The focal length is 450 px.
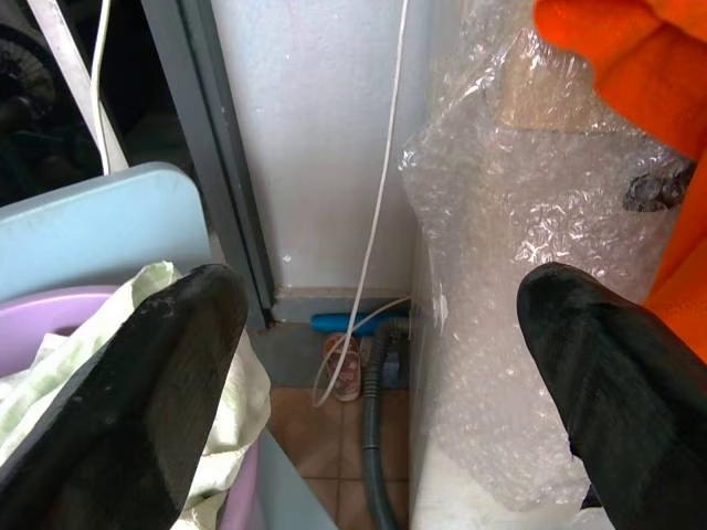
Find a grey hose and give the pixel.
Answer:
(370,465)

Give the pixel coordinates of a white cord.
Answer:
(377,210)

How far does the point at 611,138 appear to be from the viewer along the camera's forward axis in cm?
19.0

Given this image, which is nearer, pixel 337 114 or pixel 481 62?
pixel 481 62

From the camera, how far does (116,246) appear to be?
422mm

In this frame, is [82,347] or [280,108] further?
[280,108]

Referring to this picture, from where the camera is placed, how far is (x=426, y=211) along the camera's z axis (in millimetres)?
272

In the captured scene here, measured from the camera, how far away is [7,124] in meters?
0.993

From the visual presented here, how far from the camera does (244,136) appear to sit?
0.805m

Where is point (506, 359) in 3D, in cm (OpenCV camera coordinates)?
(9.5, 6.1, 28.4)

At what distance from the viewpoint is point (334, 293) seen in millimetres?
1016

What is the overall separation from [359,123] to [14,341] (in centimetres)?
58.9

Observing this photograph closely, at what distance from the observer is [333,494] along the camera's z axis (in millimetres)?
839

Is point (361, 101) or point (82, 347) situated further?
point (361, 101)

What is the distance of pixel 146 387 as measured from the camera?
0.060 meters

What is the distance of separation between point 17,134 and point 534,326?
4.111ft

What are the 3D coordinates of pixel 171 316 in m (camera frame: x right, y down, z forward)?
(-0.030, 0.008, 0.072)
